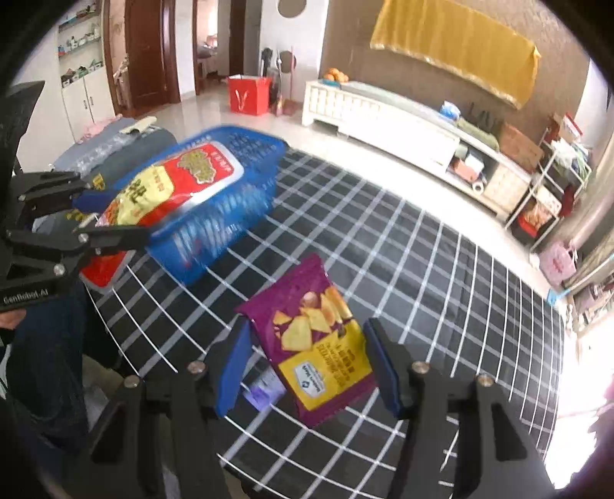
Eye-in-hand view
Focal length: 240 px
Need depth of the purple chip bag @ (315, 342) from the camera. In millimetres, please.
108
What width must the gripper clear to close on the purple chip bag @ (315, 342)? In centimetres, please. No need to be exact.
5
